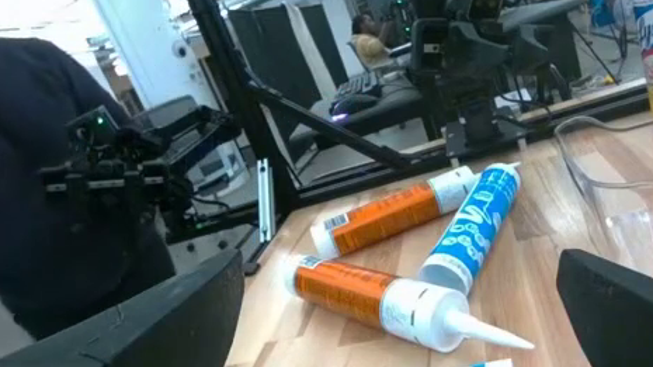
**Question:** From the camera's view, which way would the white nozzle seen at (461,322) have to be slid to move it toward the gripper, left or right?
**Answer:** left

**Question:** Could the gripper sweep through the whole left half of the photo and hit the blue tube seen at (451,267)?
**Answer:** no

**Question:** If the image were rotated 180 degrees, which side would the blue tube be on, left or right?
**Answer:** left

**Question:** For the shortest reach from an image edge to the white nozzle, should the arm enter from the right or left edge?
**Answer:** right

